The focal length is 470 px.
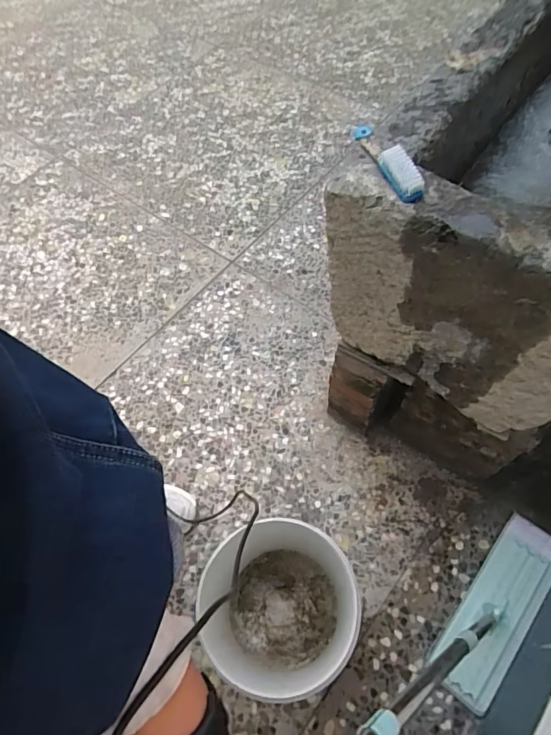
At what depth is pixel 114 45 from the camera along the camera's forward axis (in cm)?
219.9

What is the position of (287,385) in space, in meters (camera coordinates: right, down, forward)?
(0.033, 0.049, 1.254)

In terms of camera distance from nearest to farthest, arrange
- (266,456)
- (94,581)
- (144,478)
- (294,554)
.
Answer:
(94,581) < (144,478) < (294,554) < (266,456)

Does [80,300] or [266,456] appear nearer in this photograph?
[266,456]

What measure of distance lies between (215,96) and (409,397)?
163.2 cm

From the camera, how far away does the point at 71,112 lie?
195.4 cm

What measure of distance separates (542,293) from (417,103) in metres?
0.354

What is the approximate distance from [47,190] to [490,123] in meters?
1.543

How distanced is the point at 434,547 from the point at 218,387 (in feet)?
2.143

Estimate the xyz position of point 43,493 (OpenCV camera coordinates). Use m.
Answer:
(-0.105, 0.057, 0.212)

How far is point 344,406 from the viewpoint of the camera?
1.100 metres

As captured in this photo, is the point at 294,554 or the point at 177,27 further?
the point at 177,27

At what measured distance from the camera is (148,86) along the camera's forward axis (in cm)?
200.3

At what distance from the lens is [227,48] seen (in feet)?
7.290

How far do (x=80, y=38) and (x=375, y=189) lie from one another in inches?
93.13

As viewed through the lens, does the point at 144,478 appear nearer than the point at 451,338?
Yes

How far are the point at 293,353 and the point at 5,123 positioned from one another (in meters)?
1.640

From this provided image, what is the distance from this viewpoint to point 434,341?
726 millimetres

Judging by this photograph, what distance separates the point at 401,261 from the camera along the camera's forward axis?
0.642m

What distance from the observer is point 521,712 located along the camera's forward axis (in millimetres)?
845

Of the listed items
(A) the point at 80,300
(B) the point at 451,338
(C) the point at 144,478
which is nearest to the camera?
(C) the point at 144,478

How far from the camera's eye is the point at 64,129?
189.8 cm

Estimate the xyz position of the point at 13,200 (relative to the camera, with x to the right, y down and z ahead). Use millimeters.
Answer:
(-959, -611, 1717)
